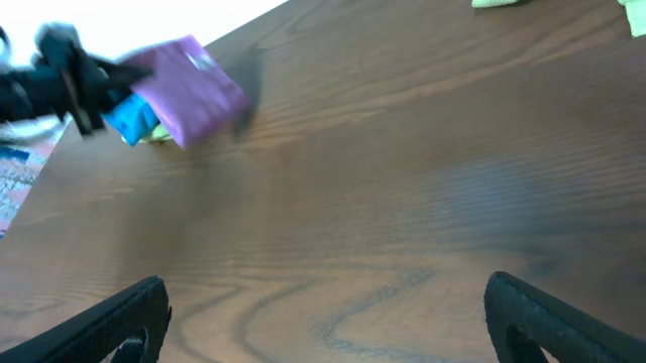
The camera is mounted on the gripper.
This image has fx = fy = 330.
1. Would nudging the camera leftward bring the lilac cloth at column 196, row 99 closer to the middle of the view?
Yes
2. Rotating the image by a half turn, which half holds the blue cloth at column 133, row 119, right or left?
Right
